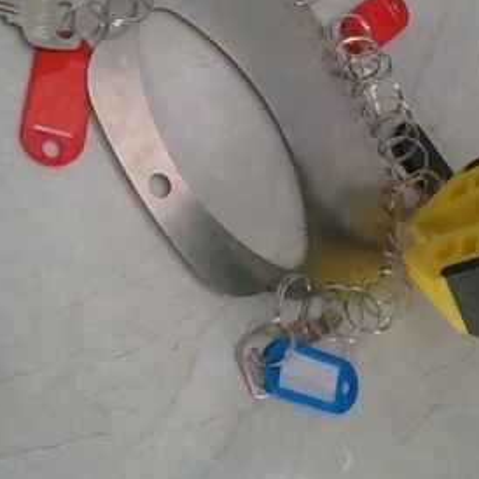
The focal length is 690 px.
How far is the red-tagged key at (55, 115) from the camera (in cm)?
24.2
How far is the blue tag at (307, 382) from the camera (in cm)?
26.8
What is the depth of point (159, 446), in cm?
23.3
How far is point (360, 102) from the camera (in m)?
0.316
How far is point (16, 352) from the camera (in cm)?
21.3
